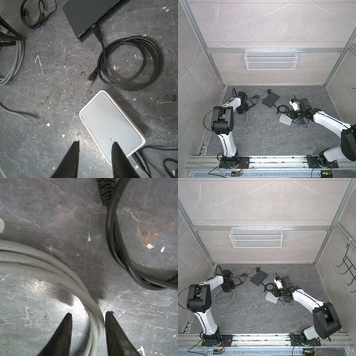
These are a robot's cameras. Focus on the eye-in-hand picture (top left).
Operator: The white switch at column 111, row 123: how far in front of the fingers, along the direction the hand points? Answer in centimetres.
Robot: 6.3 cm
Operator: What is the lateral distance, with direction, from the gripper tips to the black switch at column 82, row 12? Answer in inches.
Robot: 1.0 in to the left
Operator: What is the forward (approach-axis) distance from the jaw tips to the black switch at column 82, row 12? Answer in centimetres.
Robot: 20.6 cm
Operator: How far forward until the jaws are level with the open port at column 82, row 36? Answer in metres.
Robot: 0.194 m
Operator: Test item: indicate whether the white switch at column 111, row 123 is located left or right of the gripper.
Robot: right
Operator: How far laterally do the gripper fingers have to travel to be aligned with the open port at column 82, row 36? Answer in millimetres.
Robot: 27 mm to the left
